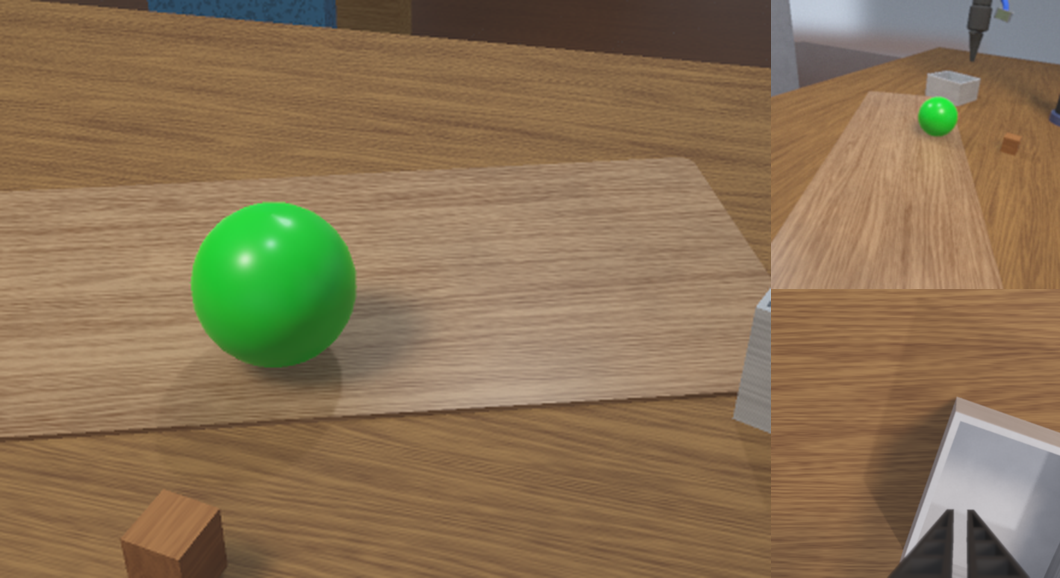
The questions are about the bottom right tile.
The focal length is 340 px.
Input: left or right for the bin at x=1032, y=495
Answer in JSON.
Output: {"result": "right"}
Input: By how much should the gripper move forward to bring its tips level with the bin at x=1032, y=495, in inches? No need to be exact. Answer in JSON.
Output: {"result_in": 4}
